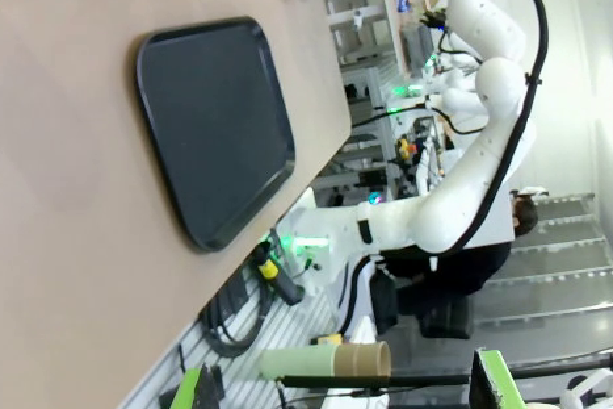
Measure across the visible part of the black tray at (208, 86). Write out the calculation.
Actual span ≈ 26.4 cm
Edges: (191, 27), (245, 225)
Span in the image = sqrt((245 - 191)^2 + (225 - 27)^2) = 205 px
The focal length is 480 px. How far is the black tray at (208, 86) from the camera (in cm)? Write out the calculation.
Distance = focal length * actual span / span in the image = 480 * 26.4 / 205 = 61.8 cm
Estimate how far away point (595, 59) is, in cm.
409.2
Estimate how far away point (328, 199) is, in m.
2.913
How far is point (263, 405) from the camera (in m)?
0.896
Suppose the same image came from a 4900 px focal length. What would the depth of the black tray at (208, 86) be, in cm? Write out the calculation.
Distance = focal length * actual span / span in the image = 4900 * 26.4 / 205 = 631.0 cm
